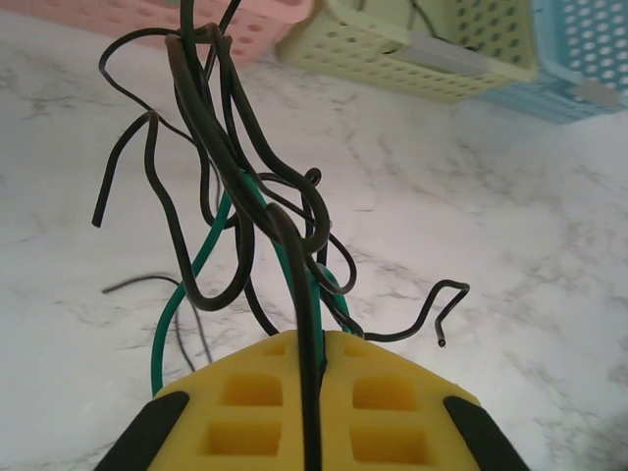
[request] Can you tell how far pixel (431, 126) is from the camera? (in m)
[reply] 0.366 metres
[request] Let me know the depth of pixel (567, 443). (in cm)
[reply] 41.0 centimetres
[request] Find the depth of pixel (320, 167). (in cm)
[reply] 30.1 centimetres
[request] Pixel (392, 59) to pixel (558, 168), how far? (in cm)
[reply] 31.2 centimetres
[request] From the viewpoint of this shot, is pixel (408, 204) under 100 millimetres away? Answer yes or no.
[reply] No
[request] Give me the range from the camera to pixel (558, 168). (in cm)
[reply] 46.7 centimetres
